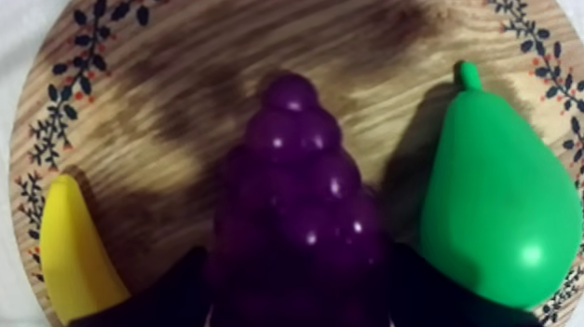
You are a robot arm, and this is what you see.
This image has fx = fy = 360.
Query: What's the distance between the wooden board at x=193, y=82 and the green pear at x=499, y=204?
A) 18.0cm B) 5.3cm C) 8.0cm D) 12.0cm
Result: D) 12.0cm
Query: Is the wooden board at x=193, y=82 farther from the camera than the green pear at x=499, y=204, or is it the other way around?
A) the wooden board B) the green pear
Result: A) the wooden board
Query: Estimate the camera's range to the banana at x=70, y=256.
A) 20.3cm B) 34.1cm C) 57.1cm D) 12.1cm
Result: D) 12.1cm
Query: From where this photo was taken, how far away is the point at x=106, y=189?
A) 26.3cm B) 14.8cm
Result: B) 14.8cm
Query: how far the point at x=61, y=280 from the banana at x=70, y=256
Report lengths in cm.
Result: 1.2cm.
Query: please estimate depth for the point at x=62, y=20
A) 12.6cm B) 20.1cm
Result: A) 12.6cm
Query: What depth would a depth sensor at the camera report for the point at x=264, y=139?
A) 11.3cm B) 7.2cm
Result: A) 11.3cm
